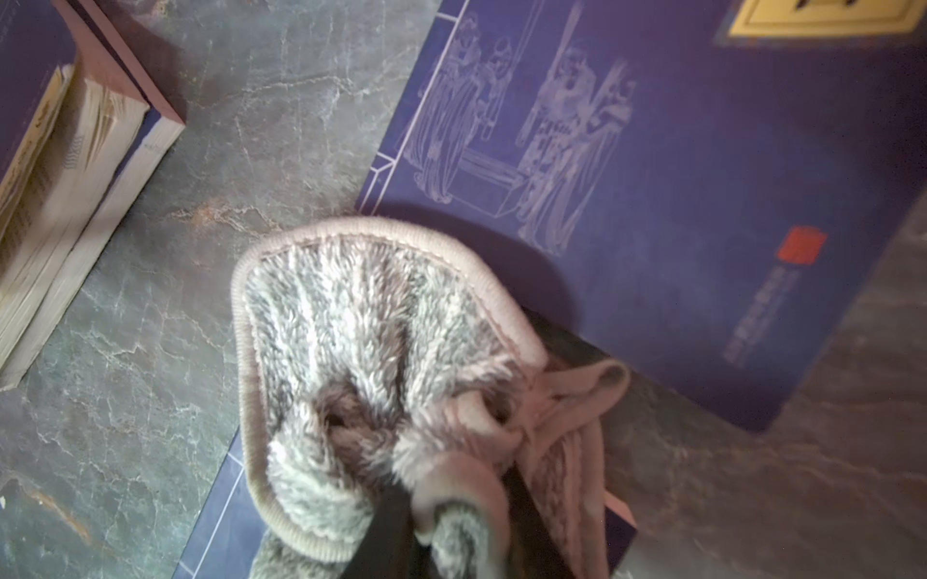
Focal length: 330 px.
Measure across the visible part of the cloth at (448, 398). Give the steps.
Real span ≈ 12.4 cm
Endpoints: (241, 398), (618, 398)
Apparent span = 618 − 241 = 377 px
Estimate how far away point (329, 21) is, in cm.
14.2
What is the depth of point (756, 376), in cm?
7.5
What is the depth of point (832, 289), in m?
0.069
